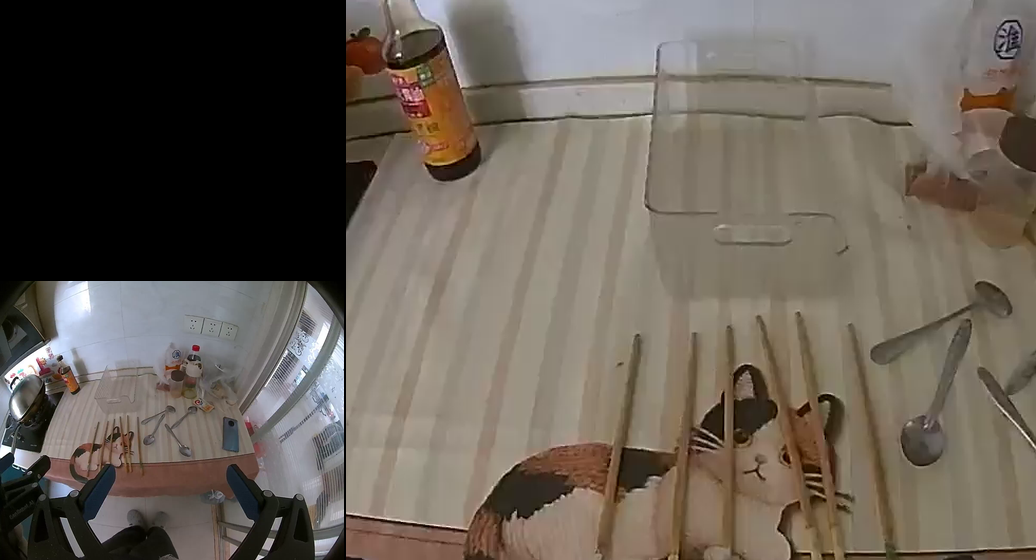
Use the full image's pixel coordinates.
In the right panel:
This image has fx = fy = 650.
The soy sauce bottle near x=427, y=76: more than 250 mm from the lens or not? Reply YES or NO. YES
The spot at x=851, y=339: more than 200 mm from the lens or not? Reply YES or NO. YES
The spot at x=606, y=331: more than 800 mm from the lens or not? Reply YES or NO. NO
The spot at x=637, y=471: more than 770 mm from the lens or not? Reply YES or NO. NO
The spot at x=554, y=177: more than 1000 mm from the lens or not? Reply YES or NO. NO
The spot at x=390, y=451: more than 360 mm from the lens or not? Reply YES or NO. YES
